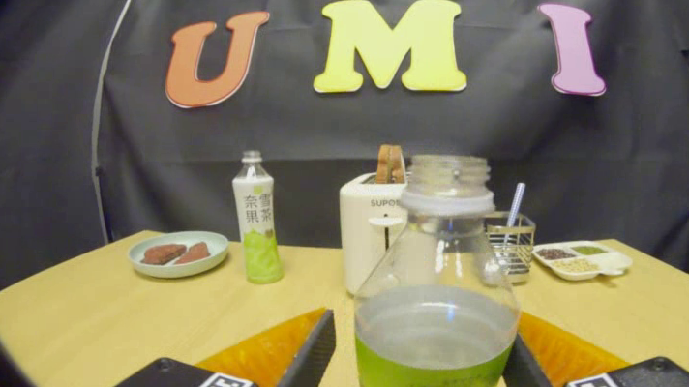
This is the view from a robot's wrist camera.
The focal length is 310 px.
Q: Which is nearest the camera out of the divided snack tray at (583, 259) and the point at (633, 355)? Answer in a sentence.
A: In this photo, of the divided snack tray at (583, 259) and the point at (633, 355), the one closer to the camera is the point at (633, 355).
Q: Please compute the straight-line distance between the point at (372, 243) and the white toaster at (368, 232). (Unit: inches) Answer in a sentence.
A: The actual distance between the point at (372, 243) and the white toaster at (368, 232) is close to 0.6 inches.
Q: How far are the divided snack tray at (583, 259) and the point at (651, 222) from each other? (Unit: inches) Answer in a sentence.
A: Measured point to point, the divided snack tray at (583, 259) and the point at (651, 222) are 15.8 inches apart.
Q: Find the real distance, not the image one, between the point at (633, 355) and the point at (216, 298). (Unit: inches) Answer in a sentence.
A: A string stretched from the point at (633, 355) to the point at (216, 298) would measure 20.6 inches.
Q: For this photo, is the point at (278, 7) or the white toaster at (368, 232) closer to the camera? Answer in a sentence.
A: Between the white toaster at (368, 232) and the point at (278, 7), the nearer to the camera turns out to be the white toaster at (368, 232).
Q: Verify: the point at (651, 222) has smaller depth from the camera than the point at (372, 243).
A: no
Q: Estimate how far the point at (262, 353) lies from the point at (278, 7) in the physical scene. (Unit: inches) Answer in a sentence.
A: The point at (262, 353) lies at a distance from the point at (278, 7) of about 33.0 inches.
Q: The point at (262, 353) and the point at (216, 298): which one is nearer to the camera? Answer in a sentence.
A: Of the point at (262, 353) and the point at (216, 298), the one in front from the camera's view is the point at (262, 353).
